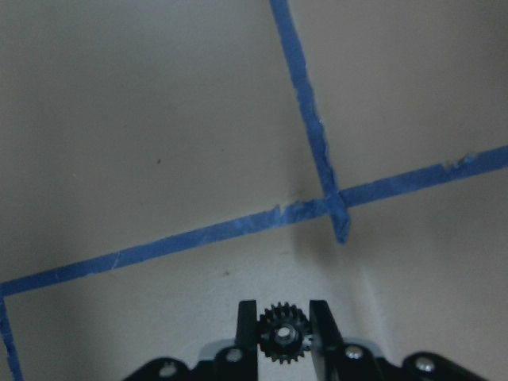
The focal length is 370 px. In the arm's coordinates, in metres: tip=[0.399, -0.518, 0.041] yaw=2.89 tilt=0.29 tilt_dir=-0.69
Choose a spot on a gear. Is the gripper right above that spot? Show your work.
Gear: pixel (284, 327)
Where the gripper would land: (283, 325)
Offset right in the image ~ 0.002 m
Offset up in the image ~ 0.001 m
Image right, in the arm's axes = (cos(yaw), sin(yaw)) = (cos(2.89), sin(2.89)) = (-0.969, 0.249)
Image up, in the arm's axes = (-sin(yaw), cos(yaw)) = (-0.249, -0.969)
Move = offset right * image right + offset up * image up = 0.002 * (-0.969, 0.249) + 0.001 * (-0.249, -0.969) = (-0.002, 0.000) m
Target = tip + move = (0.399, -0.518) + (-0.002, 0.000) = (0.397, -0.518) m
Distance to move = sqrt((-0.002)**2 + 0.000**2) = 0.002 m
Lined up (within 0.02 m)? 0.002 < 0.02, so yes
